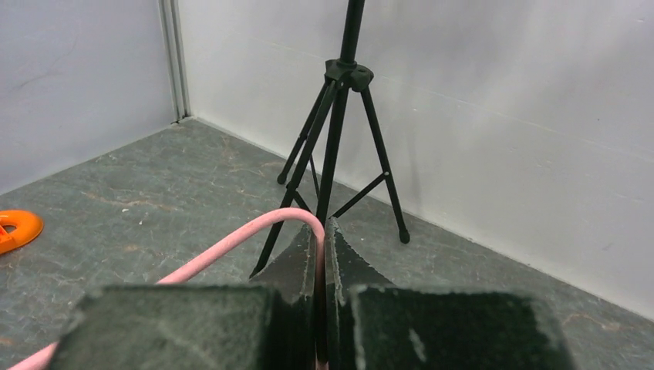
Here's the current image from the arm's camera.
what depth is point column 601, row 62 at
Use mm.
~443 millimetres
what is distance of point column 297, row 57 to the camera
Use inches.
~26.3 inches
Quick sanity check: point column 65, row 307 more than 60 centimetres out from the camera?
No
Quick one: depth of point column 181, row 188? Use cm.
~64.5 centimetres
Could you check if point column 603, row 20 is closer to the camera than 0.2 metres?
No
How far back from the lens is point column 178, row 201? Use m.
~0.612 metres
